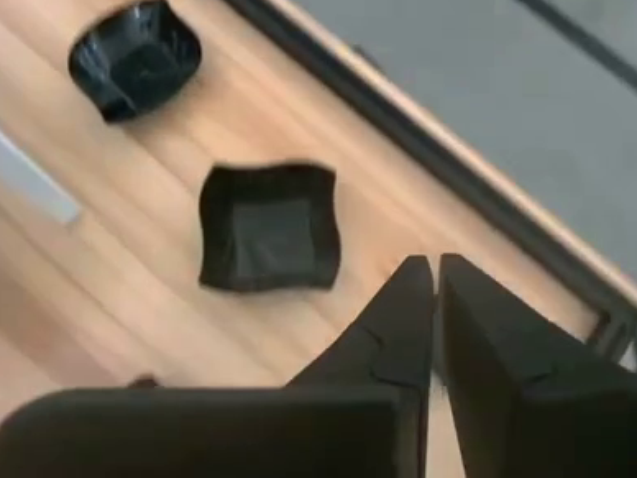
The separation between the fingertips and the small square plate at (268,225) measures 0.288 m.
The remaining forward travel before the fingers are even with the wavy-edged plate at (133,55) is 0.304 m.
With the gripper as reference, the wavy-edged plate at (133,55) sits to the left.
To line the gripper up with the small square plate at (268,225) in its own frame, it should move 0.097 m left and 0.105 m down.
